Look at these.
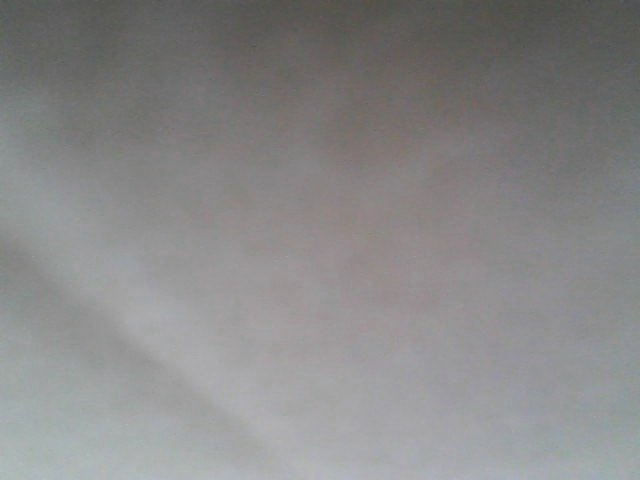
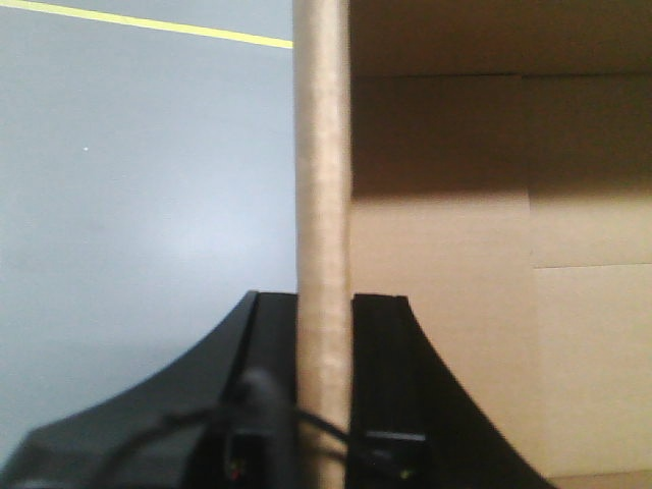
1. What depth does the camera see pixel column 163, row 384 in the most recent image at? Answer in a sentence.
From where the picture was taken, pixel column 163, row 384 in the most recent image is about 7.8 centimeters away.
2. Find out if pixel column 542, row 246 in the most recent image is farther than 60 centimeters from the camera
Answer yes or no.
No
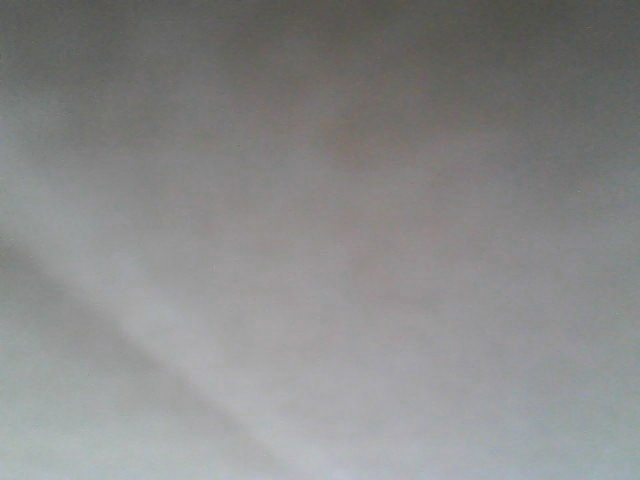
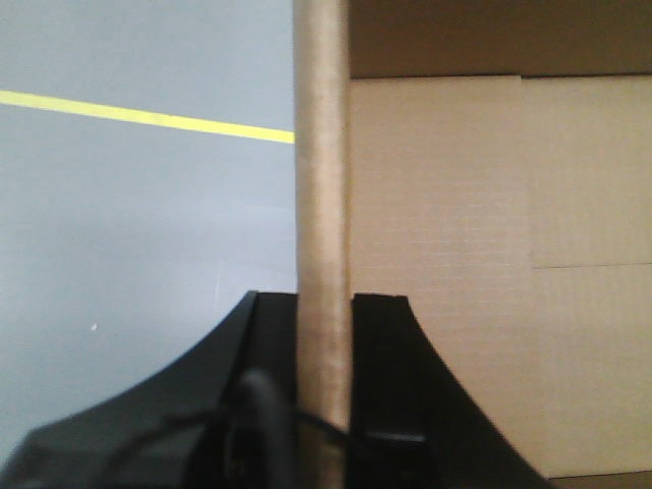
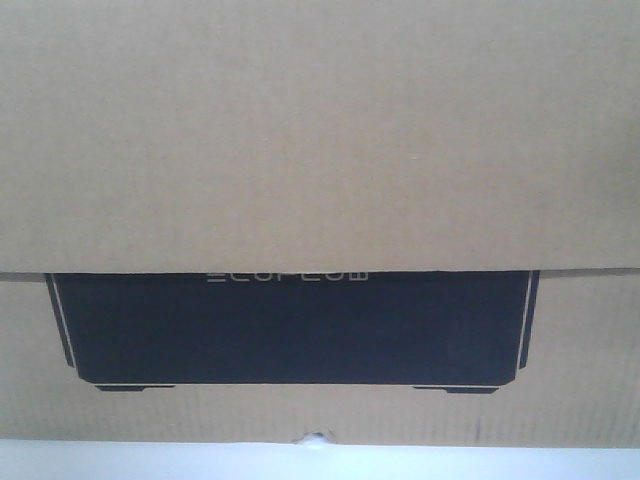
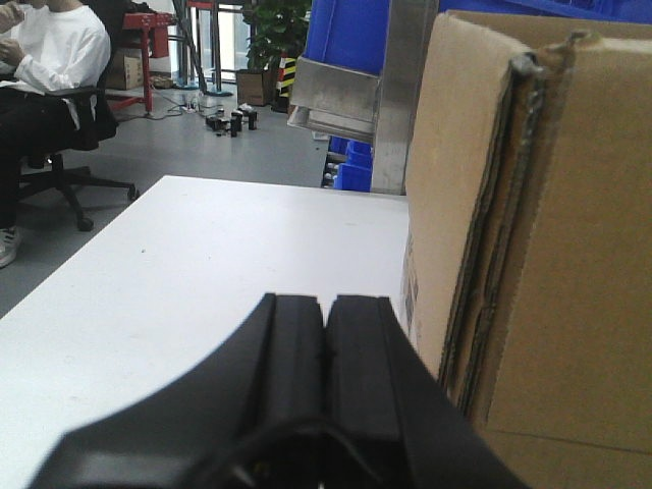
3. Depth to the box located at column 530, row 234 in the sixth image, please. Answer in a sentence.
The depth at the box located at column 530, row 234 in the sixth image is 14.5 centimeters.
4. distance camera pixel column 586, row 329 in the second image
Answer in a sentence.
Relative to the camera, pixel column 586, row 329 in the second image sits at a depth of 31.4 centimeters.
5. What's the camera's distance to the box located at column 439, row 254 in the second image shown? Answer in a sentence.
As far as I can tell, the box located at column 439, row 254 in the second image shown is 30.6 centimeters from the camera.
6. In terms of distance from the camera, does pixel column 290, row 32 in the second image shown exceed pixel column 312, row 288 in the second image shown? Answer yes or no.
Yes
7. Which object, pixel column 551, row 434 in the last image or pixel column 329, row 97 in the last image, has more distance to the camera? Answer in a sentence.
Of pixel column 551, row 434 in the last image and pixel column 329, row 97 in the last image, the one sitting further away is pixel column 329, row 97 in the last image.
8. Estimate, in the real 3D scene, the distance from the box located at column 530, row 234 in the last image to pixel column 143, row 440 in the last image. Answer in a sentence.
The estimated distance from pixel column 143, row 440 in the last image to the box located at column 530, row 234 in the last image is 11.9 centimeters.
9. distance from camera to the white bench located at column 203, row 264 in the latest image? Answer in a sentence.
The estimated depth of the white bench located at column 203, row 264 in the latest image from the camera is 53.9 centimeters.
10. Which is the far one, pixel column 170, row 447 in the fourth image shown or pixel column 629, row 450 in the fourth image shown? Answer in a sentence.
When pixel column 170, row 447 in the fourth image shown and pixel column 629, row 450 in the fourth image shown are compared by camera distance, the farther is pixel column 629, row 450 in the fourth image shown.
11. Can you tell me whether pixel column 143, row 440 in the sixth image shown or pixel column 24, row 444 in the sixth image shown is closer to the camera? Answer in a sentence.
Of pixel column 143, row 440 in the sixth image shown and pixel column 24, row 444 in the sixth image shown, the camera is closer to pixel column 143, row 440 in the sixth image shown.
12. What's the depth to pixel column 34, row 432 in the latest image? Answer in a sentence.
The distance between the camera and pixel column 34, row 432 in the latest image comes out to 33.1 centimeters.
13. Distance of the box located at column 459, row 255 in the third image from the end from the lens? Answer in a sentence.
The depth of the box located at column 459, row 255 in the third image from the end is 30.4 centimeters.
